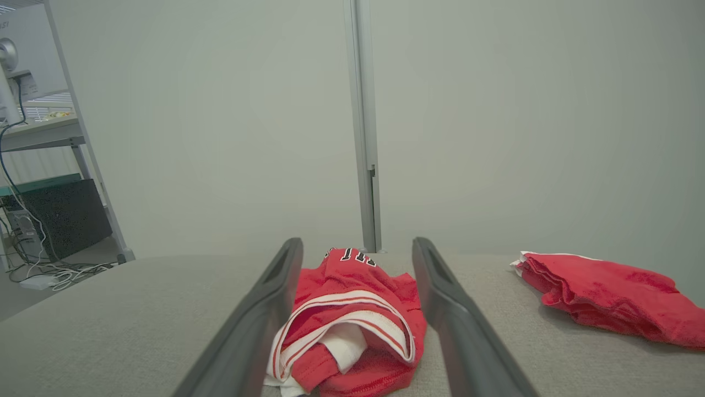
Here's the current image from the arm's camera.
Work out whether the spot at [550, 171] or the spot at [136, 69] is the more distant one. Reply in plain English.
It's the spot at [136, 69].

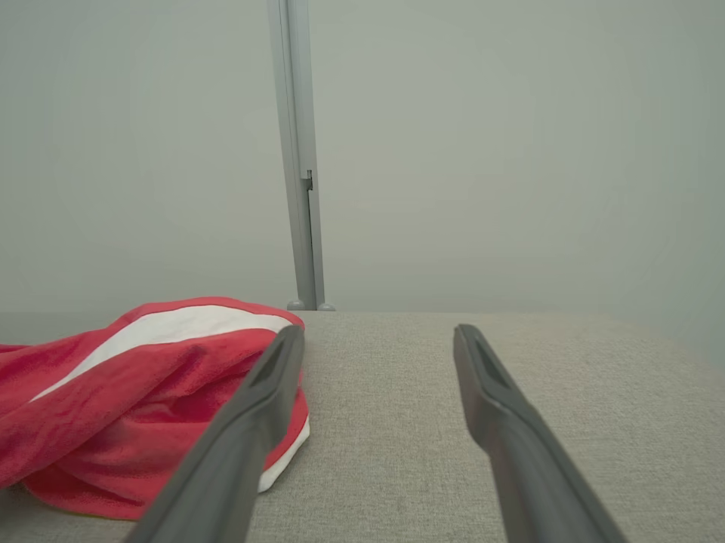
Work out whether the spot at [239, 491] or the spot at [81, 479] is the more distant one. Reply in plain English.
It's the spot at [81, 479].

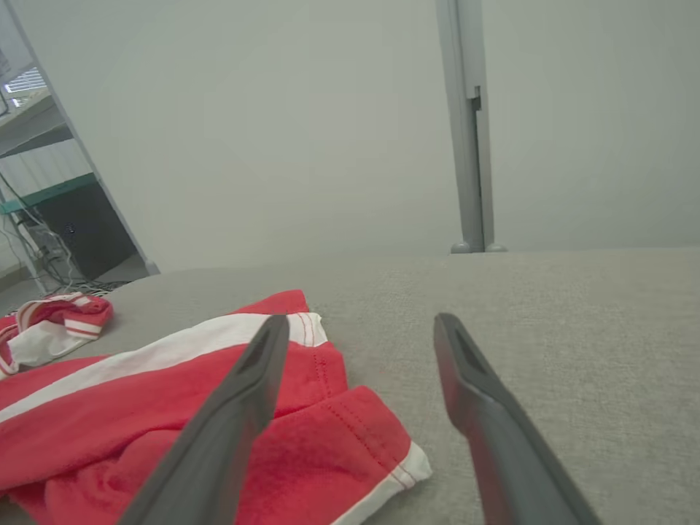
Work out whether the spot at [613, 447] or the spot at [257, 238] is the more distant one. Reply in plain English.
It's the spot at [257, 238].

